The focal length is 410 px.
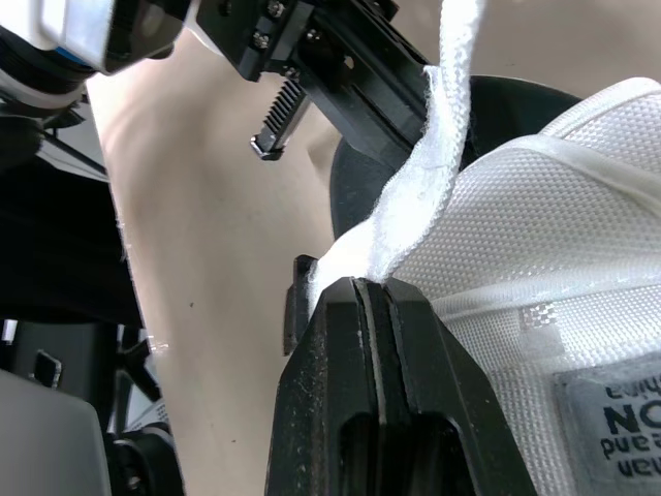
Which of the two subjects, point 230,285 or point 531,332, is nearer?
point 531,332

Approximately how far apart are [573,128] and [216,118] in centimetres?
20.0

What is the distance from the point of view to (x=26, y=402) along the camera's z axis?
0.746ft

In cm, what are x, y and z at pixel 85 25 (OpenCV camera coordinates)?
(-5.7, -5.3, 9.5)

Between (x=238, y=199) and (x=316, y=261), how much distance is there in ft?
0.361

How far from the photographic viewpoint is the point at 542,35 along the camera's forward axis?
0.144 meters

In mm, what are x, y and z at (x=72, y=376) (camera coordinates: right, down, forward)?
(-541, 265, 852)

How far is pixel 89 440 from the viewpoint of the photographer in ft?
0.792

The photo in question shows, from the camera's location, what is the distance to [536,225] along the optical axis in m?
0.095

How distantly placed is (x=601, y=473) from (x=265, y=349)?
0.136 meters

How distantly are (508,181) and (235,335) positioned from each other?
0.149 m

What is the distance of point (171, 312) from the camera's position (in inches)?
9.21

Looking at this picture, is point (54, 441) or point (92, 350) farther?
point (92, 350)

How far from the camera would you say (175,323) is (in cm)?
23.0

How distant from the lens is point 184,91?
27.2cm

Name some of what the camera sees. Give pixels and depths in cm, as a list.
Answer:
- white strap (446,123): 7.2 cm

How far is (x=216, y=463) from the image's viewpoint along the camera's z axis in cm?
19.1

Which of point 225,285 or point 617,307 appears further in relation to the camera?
point 225,285
